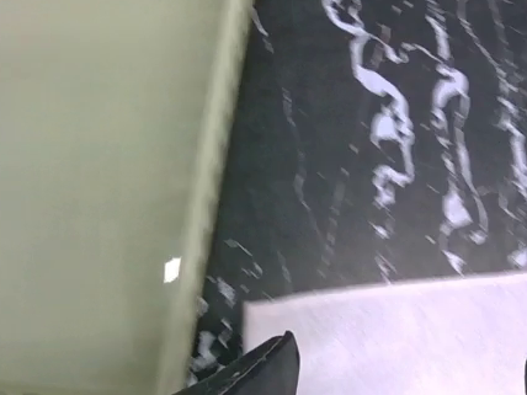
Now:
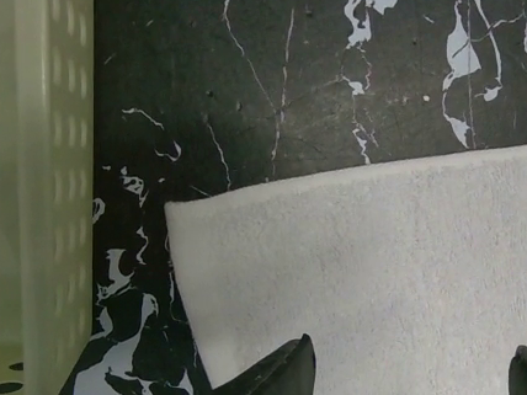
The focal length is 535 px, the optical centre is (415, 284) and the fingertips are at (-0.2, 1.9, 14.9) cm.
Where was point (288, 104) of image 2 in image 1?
[335, 243]
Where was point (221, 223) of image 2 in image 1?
[281, 319]
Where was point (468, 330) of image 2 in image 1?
out of view
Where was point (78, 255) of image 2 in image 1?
[185, 328]
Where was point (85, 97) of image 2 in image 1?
[207, 231]
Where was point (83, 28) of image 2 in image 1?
[212, 192]
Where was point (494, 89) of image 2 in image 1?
[482, 236]
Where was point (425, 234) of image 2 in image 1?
[429, 337]
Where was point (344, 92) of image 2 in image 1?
[373, 236]
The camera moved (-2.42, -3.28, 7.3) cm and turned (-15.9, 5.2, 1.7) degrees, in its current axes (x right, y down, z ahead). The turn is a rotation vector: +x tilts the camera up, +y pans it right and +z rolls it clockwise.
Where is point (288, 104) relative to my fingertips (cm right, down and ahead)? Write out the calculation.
In image 1: (335, 243)
Lens distortion: small, but the shift is too small to rely on once the turn is undone
Depth by eye ~ 19.7 cm
Right of the camera = (x - centre x) * depth / focal length = (288 - 415) * 19.7 / 535 = -4.7 cm
Down from the camera = (y - centre y) * depth / focal length = (104 - 284) * 19.7 / 535 = -6.6 cm
Offset = (right, down, depth) - fingertips = (-4.7, -6.6, 19.7) - (-0.2, 1.9, 14.9) = (-4.5, -8.5, 4.8) cm
Would the fingertips close on that exact spot? no
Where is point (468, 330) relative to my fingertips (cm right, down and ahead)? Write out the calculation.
In image 1: out of view, so can't triangulate
Depth by eye ~ 24.0 cm
Right of the camera = (x - centre x) * depth / focal length = (468 - 415) * 24.0 / 535 = 2.4 cm
Down from the camera = (y - centre y) * depth / focal length = (330 - 284) * 24.0 / 535 = 2.1 cm
Offset = (right, down, depth) - fingertips = (2.4, 2.1, 24.0) - (-0.2, 1.9, 14.9) = (2.6, 0.2, 9.1) cm
Would the fingertips close on that exact spot? no
